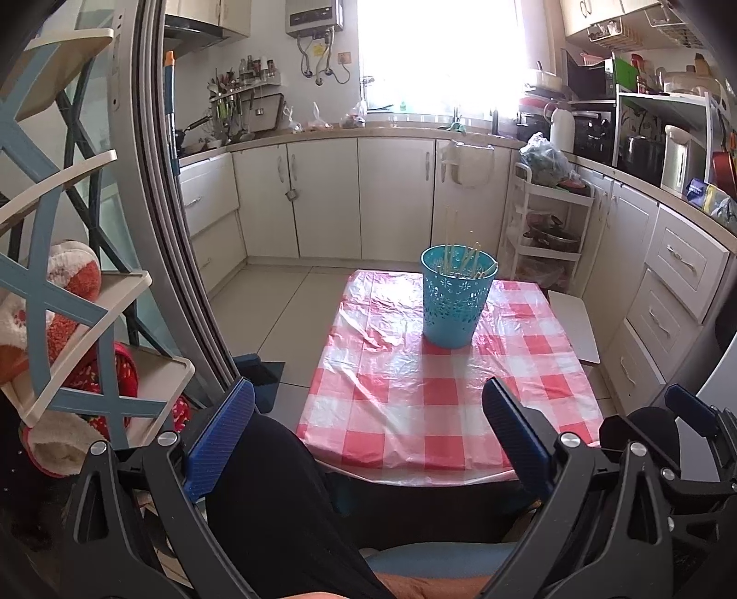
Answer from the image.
How long is the round blue plastic basket physically?
1. 11.7 cm 2. 20.8 cm
=> 2
What would you say the width of the round blue plastic basket is?
1. 12.1 cm 2. 6.1 cm 3. 3.1 cm 4. 1.6 cm
=> 1
Can you measure the small bench located at (461, 406) to the round blue plastic basket located at (457, 299)?
1. 32.0 cm 2. 10.2 cm 3. 18.1 cm
=> 3
